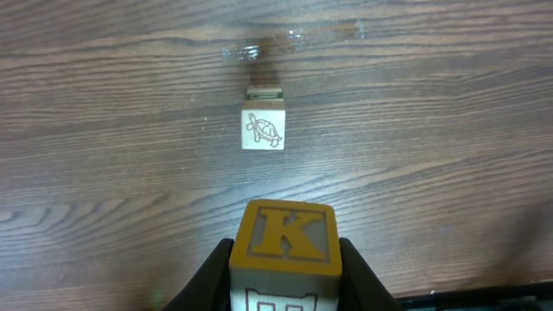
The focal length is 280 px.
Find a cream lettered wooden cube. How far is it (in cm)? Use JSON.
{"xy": [285, 264], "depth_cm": 7.5}
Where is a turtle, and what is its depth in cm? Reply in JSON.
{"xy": [263, 129], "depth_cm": 19.5}
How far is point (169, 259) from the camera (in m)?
0.354
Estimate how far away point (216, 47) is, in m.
0.258
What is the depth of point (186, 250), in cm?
34.9
